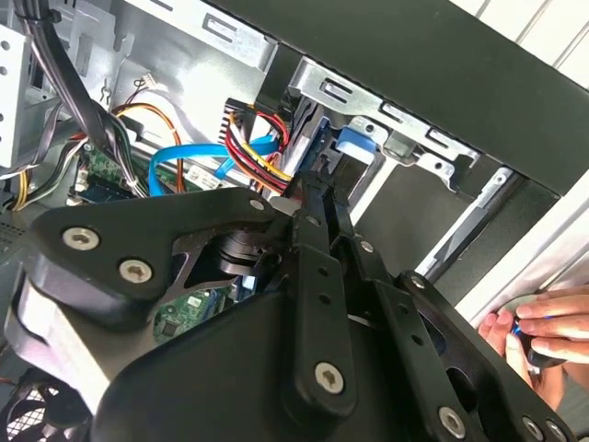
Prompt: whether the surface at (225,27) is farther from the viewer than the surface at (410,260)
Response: nope

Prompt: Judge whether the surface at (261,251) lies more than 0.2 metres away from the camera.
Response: nope

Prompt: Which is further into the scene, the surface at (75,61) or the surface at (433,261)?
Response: the surface at (75,61)

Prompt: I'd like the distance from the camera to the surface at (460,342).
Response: ~0.100 metres

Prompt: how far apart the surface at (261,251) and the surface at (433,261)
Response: ~0.100 metres

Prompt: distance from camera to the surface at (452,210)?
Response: ~0.182 metres

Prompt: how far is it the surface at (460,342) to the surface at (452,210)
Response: ~0.096 metres

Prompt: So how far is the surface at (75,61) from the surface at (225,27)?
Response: ~0.163 metres

